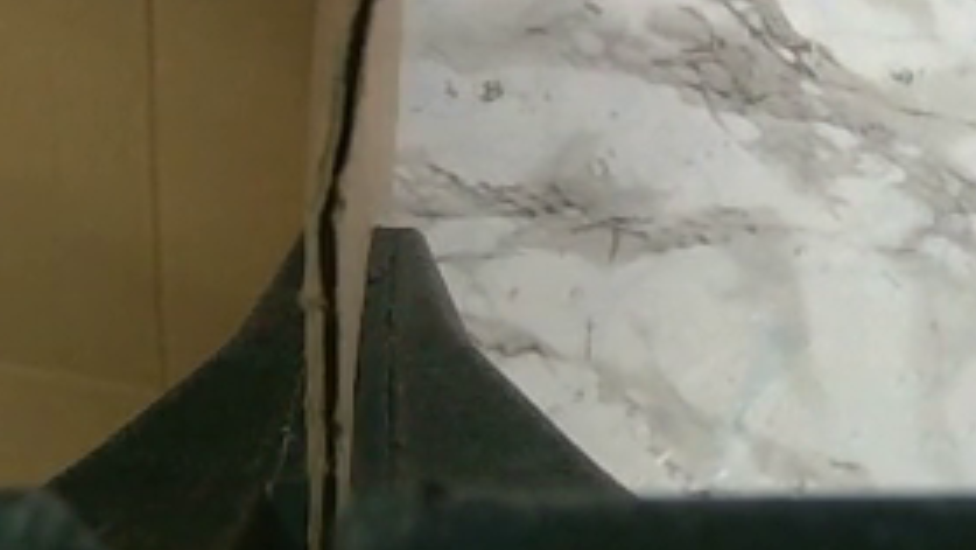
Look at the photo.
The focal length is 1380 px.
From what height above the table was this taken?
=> 42.1 cm
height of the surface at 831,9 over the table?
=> 0.0 cm
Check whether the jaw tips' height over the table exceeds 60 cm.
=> no
